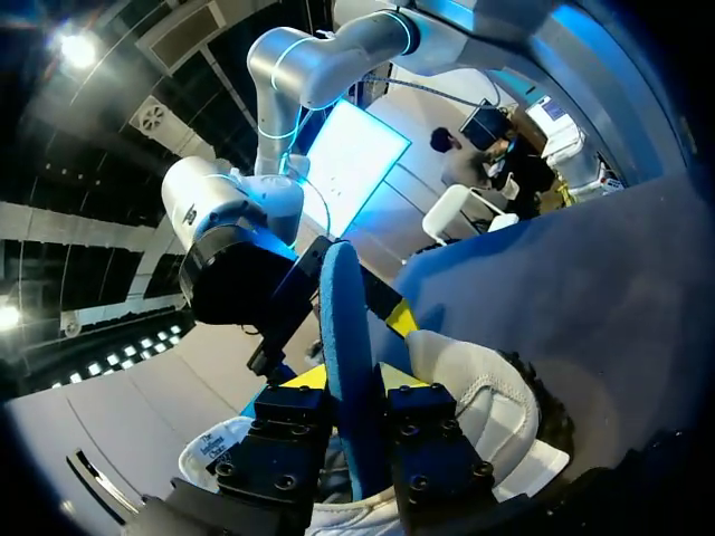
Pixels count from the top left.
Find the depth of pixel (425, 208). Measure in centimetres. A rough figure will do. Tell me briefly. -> That's 203 cm.
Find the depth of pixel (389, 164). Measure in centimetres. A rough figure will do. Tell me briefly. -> That's 159 cm.
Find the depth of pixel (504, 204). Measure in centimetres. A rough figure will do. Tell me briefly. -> That's 152 cm.
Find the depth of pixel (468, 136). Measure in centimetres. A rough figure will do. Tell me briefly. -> That's 195 cm.
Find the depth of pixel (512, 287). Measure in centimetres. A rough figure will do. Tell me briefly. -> That's 25 cm.
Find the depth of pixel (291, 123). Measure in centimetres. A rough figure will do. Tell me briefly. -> That's 39 cm.
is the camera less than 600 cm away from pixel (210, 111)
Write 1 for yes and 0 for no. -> 1
